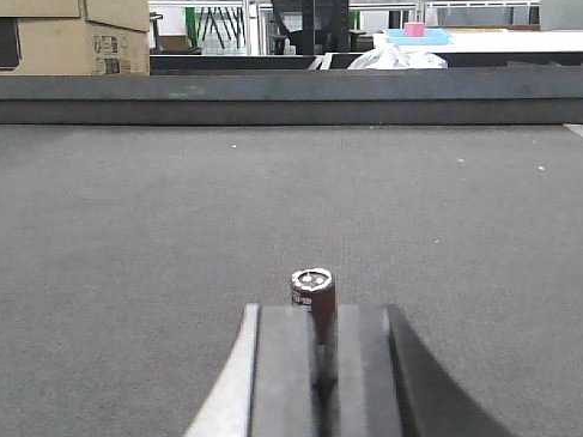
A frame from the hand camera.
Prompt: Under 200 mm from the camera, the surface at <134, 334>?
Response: no

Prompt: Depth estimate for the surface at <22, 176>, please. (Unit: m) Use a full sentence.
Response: The depth of the surface at <22, 176> is 0.722 m.

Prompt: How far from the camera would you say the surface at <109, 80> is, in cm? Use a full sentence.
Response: The surface at <109, 80> appears at a camera distance of 89.5 cm.

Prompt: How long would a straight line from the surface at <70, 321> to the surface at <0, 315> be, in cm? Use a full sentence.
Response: The surface at <70, 321> and the surface at <0, 315> sit about 5.4 cm from each other.

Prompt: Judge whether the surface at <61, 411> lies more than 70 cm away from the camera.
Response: no

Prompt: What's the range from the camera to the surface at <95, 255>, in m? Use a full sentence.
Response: The distance between the lens and the surface at <95, 255> is 0.513 m.

